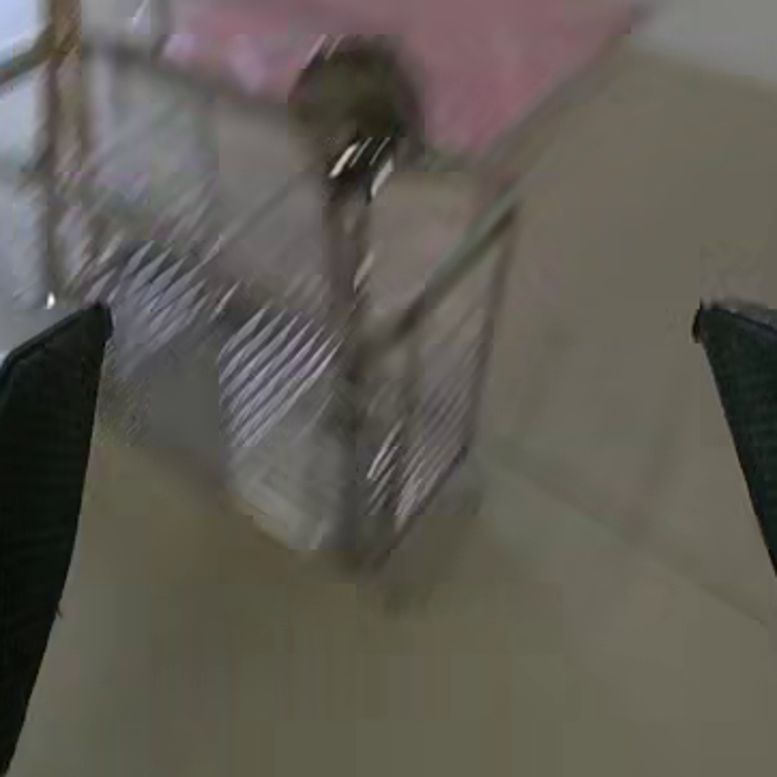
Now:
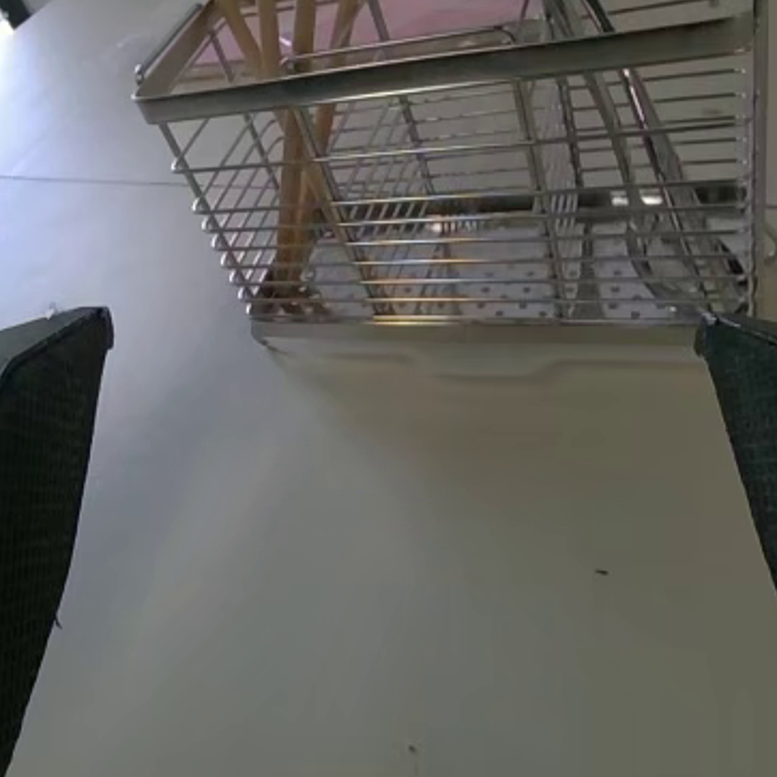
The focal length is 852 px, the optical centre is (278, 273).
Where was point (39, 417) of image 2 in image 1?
on the gripper
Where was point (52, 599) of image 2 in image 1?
on the gripper
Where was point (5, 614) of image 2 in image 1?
on the gripper
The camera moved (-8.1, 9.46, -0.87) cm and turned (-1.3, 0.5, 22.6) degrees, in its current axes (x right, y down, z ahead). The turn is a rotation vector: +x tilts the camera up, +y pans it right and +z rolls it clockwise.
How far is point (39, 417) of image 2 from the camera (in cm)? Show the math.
In image 1: it moves with the camera, so can't triangulate
Depth by eye ≈ 7.8 cm
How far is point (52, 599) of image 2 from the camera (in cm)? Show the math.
In image 1: it moves with the camera, so can't triangulate
Depth by eye ≈ 8.1 cm
